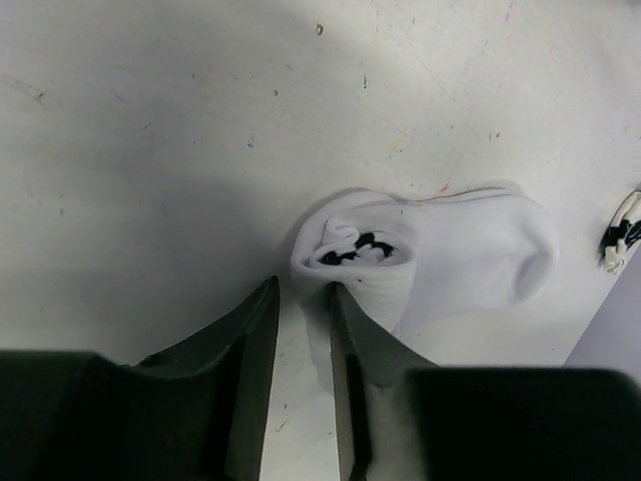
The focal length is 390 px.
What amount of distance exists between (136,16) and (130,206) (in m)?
0.05

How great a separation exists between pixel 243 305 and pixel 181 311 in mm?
31

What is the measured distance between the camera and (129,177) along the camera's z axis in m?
0.10

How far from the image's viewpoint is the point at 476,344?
31.5 centimetres

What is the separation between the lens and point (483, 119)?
0.611ft

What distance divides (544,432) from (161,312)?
0.12 m

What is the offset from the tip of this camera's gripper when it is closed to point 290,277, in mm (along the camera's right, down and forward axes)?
(-5, -4, 7)

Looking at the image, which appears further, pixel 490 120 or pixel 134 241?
pixel 490 120

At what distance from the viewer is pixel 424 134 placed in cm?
16.6

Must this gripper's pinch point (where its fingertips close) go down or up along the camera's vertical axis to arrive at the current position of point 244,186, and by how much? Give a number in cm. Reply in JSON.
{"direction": "up", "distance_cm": 3.6}

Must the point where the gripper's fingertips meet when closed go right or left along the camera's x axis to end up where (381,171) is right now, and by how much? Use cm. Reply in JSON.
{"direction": "right", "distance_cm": 3.1}

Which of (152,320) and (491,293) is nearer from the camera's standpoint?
(152,320)

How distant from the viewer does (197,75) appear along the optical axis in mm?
103

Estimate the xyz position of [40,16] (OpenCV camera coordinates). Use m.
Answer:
(-0.057, -0.047, 0.080)

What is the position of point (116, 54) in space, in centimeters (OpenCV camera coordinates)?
(-4.7, -4.4, 9.0)

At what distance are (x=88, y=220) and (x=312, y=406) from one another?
15.3cm

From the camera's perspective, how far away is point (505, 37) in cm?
16.9

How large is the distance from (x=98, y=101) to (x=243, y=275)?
72 millimetres

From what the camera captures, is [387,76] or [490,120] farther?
[490,120]

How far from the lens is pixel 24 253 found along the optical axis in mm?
98

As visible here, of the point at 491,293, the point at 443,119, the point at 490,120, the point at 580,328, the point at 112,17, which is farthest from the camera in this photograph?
the point at 580,328

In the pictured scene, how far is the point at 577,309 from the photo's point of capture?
0.47m

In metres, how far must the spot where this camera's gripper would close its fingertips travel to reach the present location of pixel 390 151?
0.07

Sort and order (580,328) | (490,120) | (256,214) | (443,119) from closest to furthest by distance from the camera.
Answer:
(256,214)
(443,119)
(490,120)
(580,328)

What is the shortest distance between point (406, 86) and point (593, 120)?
0.19 meters

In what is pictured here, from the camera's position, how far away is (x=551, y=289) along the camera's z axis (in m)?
0.37

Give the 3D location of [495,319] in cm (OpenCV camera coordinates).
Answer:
(14.2, 6.1, 31.4)
